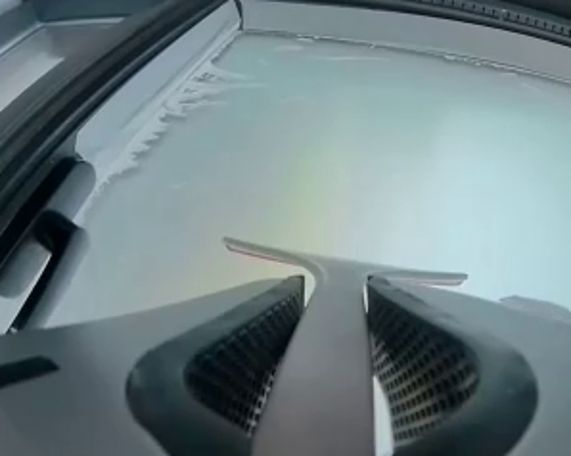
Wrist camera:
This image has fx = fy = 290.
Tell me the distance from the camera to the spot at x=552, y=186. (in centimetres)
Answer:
20.2 cm.
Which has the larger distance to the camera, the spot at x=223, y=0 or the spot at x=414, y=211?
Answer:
The spot at x=223, y=0.
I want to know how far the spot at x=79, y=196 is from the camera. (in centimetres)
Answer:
22.2 cm.
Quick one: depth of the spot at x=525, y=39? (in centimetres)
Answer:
24.5 cm.
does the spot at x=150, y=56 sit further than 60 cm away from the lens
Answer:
No.
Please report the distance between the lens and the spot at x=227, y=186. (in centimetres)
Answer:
23.5 cm.
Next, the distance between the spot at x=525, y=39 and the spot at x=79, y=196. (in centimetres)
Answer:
53.5 cm.
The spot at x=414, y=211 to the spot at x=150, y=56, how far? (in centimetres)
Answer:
30.7 cm.
